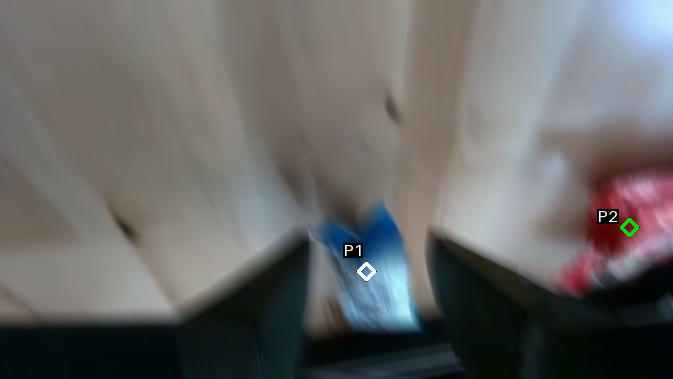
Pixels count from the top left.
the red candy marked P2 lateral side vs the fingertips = Right.
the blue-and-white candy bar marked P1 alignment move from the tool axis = Left 0 cm, then down 1 cm.
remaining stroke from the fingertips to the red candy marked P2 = 2 cm.
